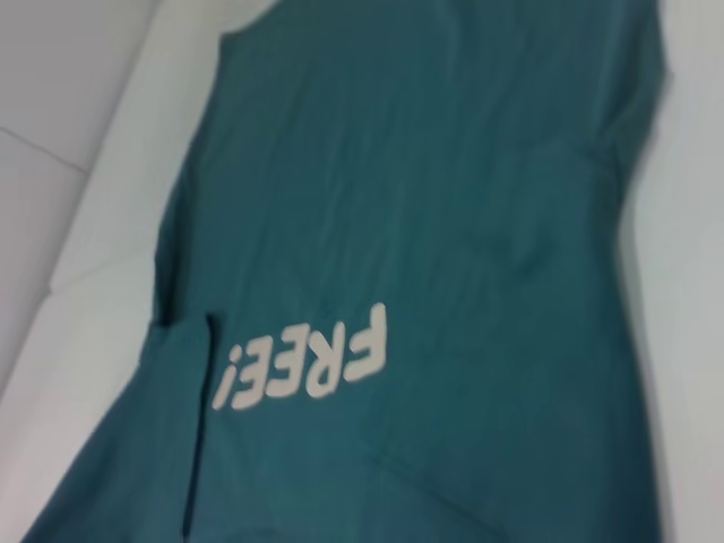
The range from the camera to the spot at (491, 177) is 414 millimetres.
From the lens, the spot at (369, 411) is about 401 millimetres away.
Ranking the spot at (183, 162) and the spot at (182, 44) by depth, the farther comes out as the spot at (182, 44).
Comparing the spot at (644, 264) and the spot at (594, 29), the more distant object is the spot at (594, 29).
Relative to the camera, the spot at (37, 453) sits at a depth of 748 millimetres.
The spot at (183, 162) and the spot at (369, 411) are 466 millimetres apart.
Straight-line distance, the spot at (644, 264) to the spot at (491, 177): 122 millimetres.
